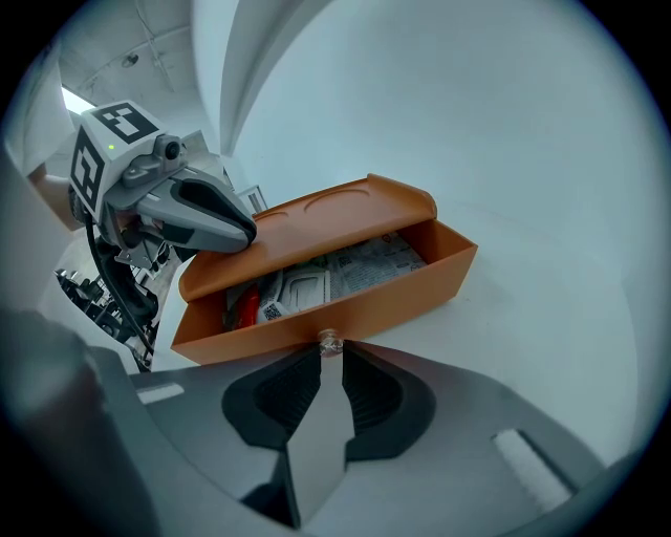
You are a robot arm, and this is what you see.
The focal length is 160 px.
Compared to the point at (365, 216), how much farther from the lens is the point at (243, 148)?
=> Just about 119.8 centimeters.
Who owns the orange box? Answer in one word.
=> Unknown
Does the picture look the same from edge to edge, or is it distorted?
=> It has strong wide-angle distortion, with curved shapes and dark corners.
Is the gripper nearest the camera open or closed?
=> It looks closed or nearly closed, with its fingertips together at the front of the box.
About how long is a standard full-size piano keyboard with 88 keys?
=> It is about 1.2 metres long, or roughly 4 feet.
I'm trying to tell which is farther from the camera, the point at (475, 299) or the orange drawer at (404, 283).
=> Looks like the point at (475, 299).
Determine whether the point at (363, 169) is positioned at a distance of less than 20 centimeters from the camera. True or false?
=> false
